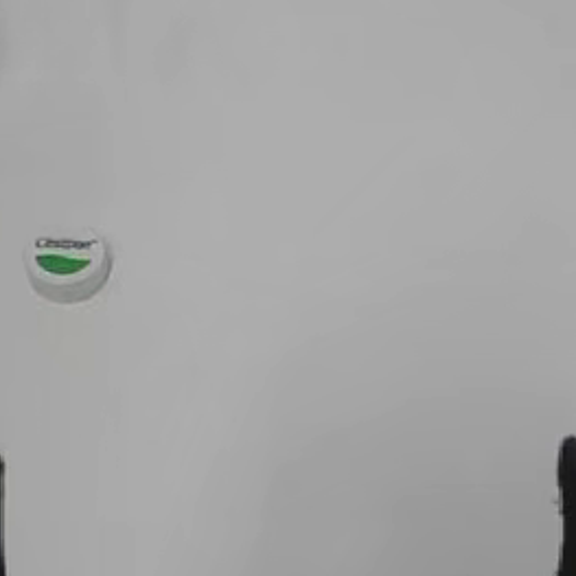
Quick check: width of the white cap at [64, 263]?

0.031 m

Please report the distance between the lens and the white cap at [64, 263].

0.411 m

